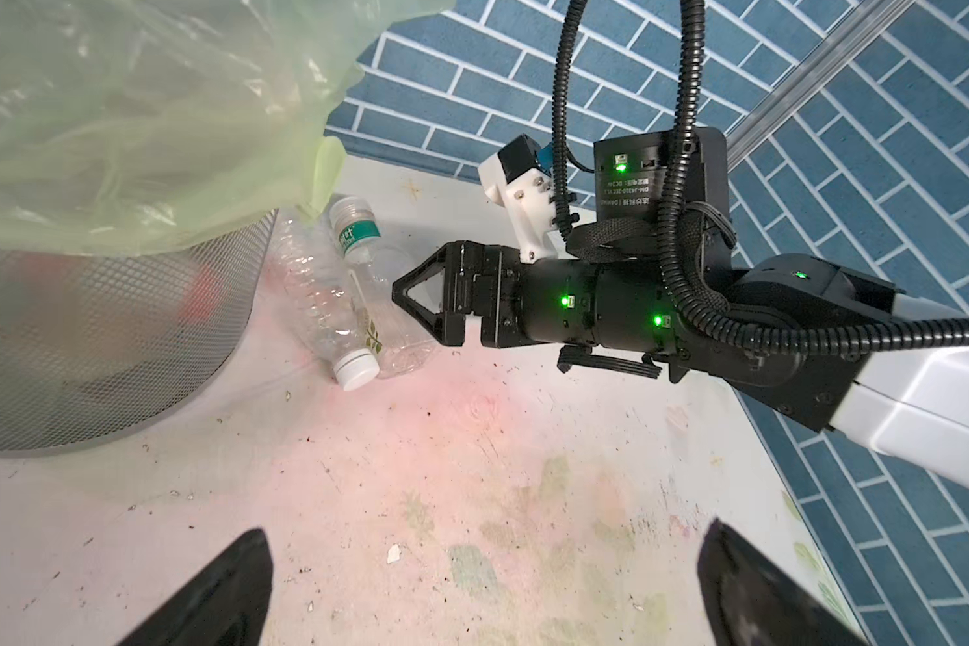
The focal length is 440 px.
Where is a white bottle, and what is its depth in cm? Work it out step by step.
Location: (402, 344)
Endpoints: (358, 197), (412, 369)
Span in pixels = √((412 - 358)² + (369 - 197)²) = 180 px
True span ≈ 16.3 cm
Depth = focal length × true span / span in pixels = 440 × 16.3 / 180 = 39.8 cm
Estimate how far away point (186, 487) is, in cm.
28.4
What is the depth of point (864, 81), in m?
0.591
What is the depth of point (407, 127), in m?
0.554
